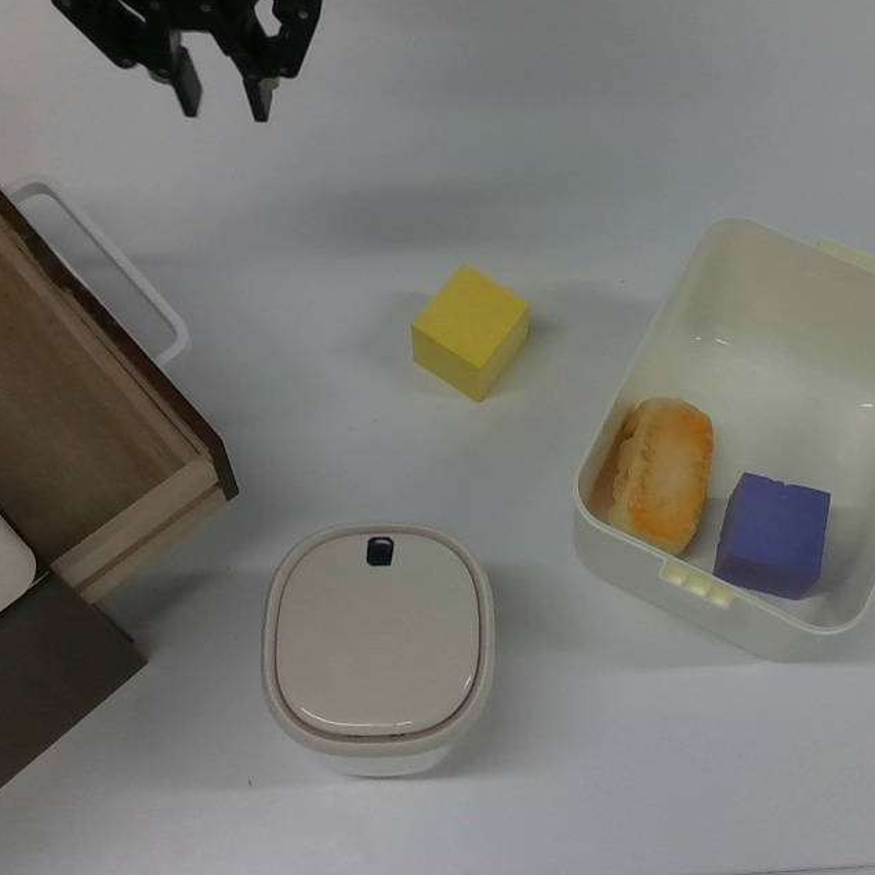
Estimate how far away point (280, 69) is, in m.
0.653
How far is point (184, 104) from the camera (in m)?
0.692
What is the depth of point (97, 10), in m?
0.631
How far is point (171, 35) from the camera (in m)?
0.642
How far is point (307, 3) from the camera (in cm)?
61.0
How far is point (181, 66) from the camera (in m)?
0.676
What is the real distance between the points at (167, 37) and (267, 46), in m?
0.054
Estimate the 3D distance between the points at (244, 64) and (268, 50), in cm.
1.5
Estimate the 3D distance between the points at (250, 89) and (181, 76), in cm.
4.0
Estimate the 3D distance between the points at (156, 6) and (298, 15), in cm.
6.9
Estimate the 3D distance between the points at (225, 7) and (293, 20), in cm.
3.4
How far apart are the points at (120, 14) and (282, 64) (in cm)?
9.1
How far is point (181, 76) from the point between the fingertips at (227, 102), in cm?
3.5
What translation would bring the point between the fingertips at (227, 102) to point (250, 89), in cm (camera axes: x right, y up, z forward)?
2.0, 0.0, -3.2
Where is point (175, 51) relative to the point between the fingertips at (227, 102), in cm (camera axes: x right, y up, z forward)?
-1.9, 1.9, -3.8
